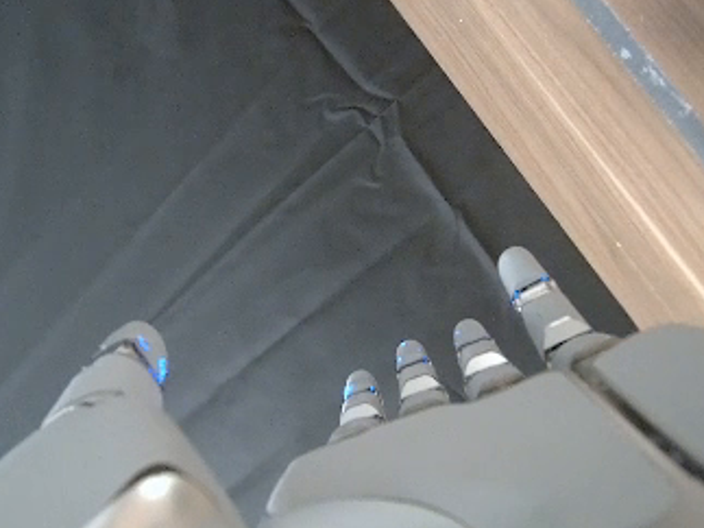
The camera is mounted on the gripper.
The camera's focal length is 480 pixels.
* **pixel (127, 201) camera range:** 55.2 cm
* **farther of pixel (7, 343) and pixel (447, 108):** pixel (7, 343)
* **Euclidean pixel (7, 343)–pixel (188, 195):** 28.6 cm
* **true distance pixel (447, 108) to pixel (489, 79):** 9.0 cm
